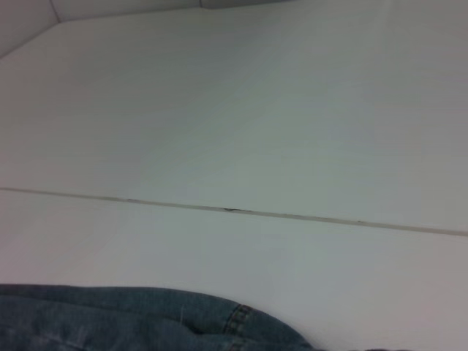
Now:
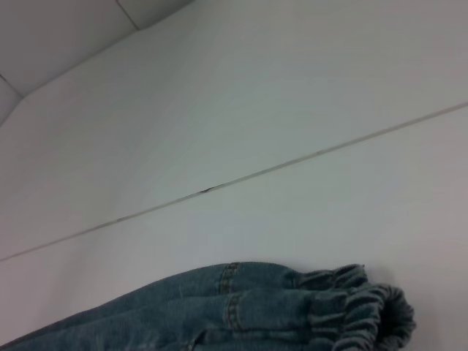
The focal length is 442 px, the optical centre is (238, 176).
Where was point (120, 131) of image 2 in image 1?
[154, 106]
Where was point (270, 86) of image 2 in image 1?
[325, 129]
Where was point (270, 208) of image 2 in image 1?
[294, 259]
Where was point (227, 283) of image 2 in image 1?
[235, 327]
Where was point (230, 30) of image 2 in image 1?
[297, 51]
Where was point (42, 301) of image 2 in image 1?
[23, 252]
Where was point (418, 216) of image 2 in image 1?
[449, 338]
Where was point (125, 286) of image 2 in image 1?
[118, 275]
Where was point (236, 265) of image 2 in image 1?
[249, 310]
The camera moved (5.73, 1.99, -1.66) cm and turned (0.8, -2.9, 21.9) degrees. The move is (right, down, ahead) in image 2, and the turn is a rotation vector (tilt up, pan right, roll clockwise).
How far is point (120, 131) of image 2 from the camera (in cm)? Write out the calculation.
Same point in image 1: (154, 106)
Lens distortion: small
Corrected for the turn = (154, 106) rotated by (-0.8, 2.9, -21.9) degrees = (158, 145)
Shift in x = 158 − 120 = 38 px
Pixels from centre = 158 − 238 = -80 px
Depth = (focal length × move right − pixels from centre × move ahead) ÷ shift = (442 × 5.73 − (-80) × (-1.66)) ÷ 38 = (2532.66 − 132.8) ÷ 38 = 2399.86 ÷ 38 = 63.2 cm
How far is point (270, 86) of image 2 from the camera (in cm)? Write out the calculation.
Same point in image 1: (325, 129)
Lens distortion: small
Corrected for the turn = (325, 129) rotated by (-0.8, 2.9, -21.9) degrees = (325, 101)
Shift in x = 325 − 270 = 55 px
Pixels from centre = 325 − 238 = 87 px
Depth = (focal length × move right − pixels from centre × move ahead) ÷ shift = (442 × 5.73 − 87 × (-1.66)) ÷ 55 = (2532.66 − (-144.42)) ÷ 55 = 2677.08 ÷ 55 = 48.7 cm
